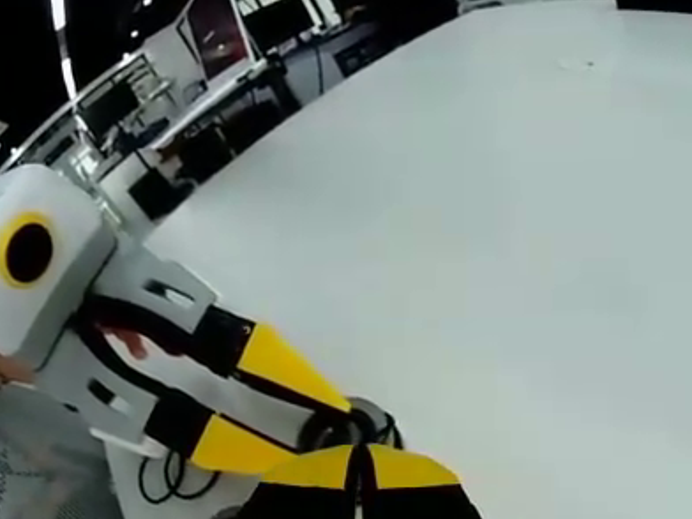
<question>How much extra depth does the spot at (306, 156) have over the spot at (496, 346)?</question>
<answer>28.9 cm</answer>
<question>So how far away from us is the spot at (451, 156) in this picture?</question>
<answer>29.0 cm</answer>
<question>Measure the straight-line distance from the spot at (60, 315) to the spot at (451, 156).</question>
<answer>28.6 cm</answer>
<question>I need the actual distance from the spot at (496, 346) to the spot at (299, 2), not the on-screen one.</question>
<answer>297.3 cm</answer>
<question>How far does the camera sit from the spot at (299, 2)?</question>
<answer>232.6 cm</answer>
<question>the spot at (200, 115) or the spot at (60, 315) nearer to camera</question>
<answer>the spot at (60, 315)</answer>
<question>How far back from the lens is the spot at (233, 94)?</question>
<answer>64.4 cm</answer>
